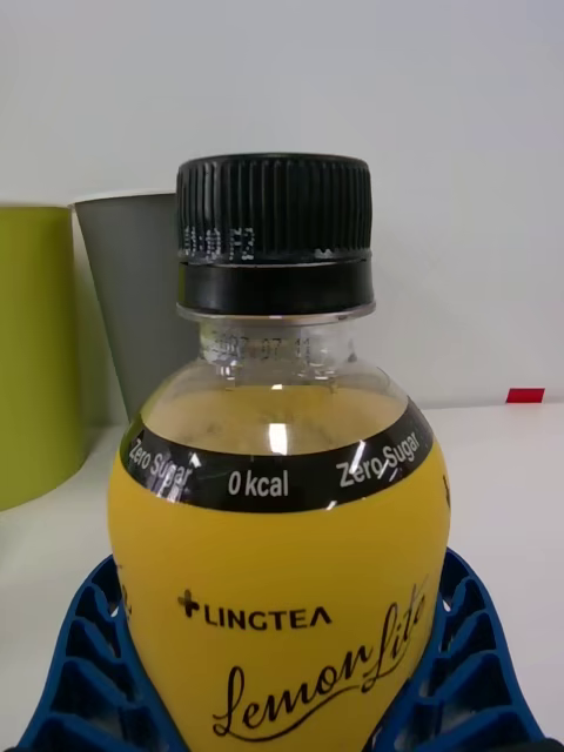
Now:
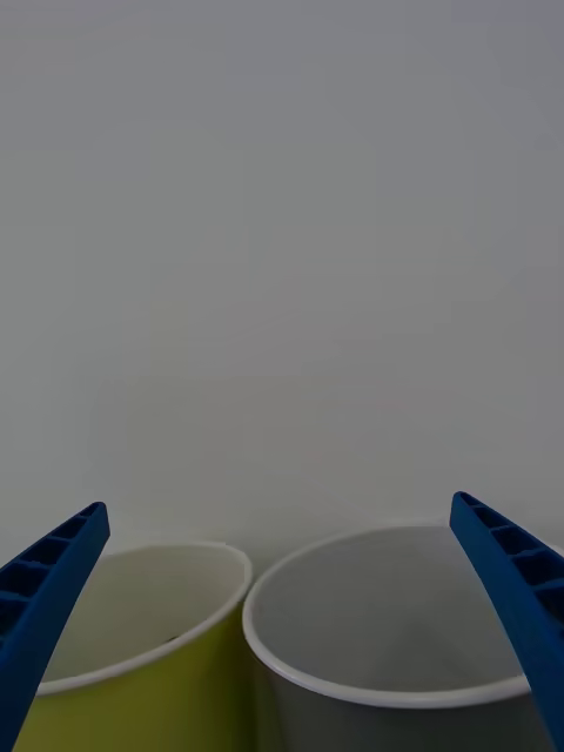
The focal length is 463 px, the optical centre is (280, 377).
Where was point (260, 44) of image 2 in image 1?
out of view
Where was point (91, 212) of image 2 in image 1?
out of view
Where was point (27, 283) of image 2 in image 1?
out of view
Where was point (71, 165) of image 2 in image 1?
out of view
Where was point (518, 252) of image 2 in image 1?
out of view
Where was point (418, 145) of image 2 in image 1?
out of view
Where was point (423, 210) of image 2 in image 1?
out of view
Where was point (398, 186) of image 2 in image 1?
out of view
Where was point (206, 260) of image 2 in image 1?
out of view
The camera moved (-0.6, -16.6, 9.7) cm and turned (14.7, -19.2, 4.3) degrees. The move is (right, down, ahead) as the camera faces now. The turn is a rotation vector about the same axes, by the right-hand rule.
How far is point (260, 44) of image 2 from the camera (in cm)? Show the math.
Match in image 1: out of view, so can't triangulate
Depth: about 35.2 cm
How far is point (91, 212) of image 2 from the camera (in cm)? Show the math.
Match in image 1: out of view, so can't triangulate
Depth: about 39.3 cm
